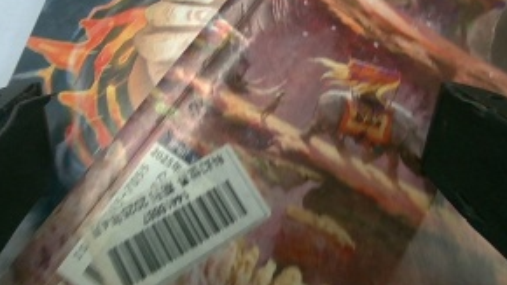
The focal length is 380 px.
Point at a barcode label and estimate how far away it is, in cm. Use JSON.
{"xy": [179, 233], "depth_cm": 9.1}
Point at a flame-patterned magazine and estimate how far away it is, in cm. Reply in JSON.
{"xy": [252, 201], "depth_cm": 9.3}
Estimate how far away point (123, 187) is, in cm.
9.5
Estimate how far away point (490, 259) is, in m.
0.081
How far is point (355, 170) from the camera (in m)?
0.096
